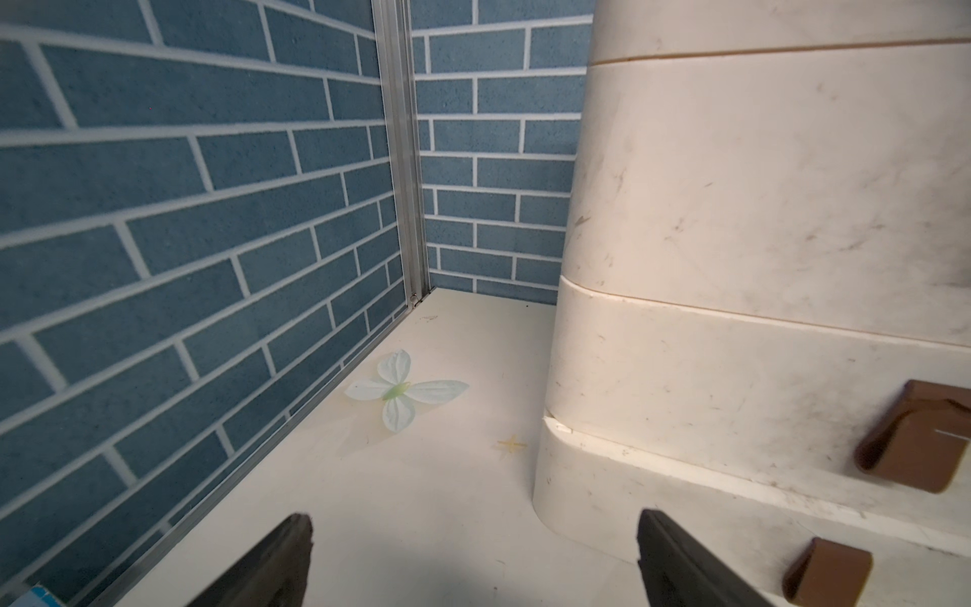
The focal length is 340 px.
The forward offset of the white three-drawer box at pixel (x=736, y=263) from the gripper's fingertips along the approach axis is 6 centimetres.
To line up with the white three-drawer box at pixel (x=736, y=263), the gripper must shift right.
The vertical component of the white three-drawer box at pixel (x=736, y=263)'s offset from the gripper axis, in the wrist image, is 5 centimetres up.
